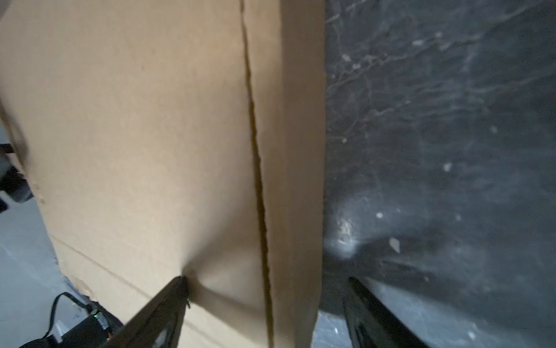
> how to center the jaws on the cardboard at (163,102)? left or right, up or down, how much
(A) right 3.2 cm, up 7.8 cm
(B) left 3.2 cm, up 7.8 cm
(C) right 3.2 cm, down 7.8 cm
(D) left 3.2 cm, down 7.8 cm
(B) left 3.2 cm, up 7.8 cm
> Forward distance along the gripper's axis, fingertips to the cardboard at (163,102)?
0.6 cm
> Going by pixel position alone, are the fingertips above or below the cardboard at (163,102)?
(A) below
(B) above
(A) below
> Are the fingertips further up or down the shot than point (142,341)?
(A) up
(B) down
(A) up
